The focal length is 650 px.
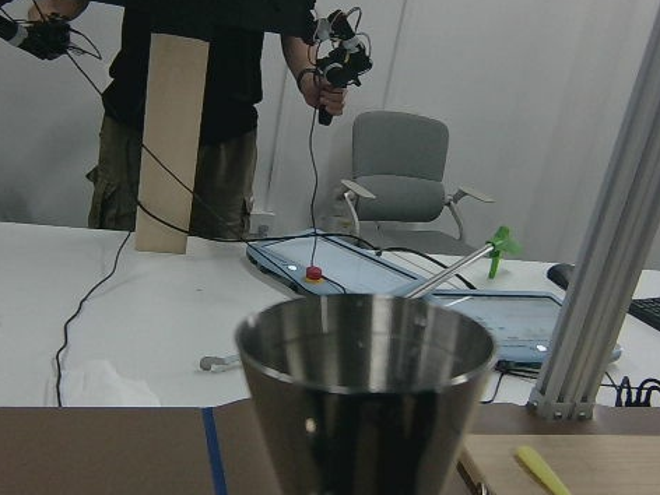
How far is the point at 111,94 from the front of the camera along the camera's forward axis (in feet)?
4.845

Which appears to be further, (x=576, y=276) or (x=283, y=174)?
(x=283, y=174)

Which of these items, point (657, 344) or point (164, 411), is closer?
point (164, 411)

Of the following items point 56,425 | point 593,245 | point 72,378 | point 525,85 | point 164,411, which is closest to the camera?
point 56,425

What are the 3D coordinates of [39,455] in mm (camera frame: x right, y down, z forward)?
(-240, 172, 537)

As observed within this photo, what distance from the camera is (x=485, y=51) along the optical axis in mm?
2664

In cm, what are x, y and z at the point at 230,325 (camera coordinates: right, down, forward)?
(-15.4, 11.9, 100.2)

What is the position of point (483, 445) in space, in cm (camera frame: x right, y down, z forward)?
(14.7, 19.1, 64.2)

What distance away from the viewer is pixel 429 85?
2.650 metres

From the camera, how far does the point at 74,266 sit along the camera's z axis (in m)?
1.082

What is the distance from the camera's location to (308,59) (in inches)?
56.04

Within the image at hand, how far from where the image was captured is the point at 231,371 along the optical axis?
2.925ft

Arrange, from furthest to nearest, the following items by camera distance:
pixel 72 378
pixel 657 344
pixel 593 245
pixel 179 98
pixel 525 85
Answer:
pixel 525 85 → pixel 657 344 → pixel 179 98 → pixel 72 378 → pixel 593 245

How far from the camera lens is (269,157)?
2.560 metres

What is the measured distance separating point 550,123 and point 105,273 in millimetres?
2331

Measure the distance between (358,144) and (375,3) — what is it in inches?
21.41

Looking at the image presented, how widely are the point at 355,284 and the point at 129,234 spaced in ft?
1.489

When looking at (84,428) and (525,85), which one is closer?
(84,428)

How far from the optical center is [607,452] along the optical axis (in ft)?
2.220

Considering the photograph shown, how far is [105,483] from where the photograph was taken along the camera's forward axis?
0.525 meters

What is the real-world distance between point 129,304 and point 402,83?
1871mm

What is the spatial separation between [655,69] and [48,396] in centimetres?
73.3

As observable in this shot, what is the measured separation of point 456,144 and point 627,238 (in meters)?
2.190
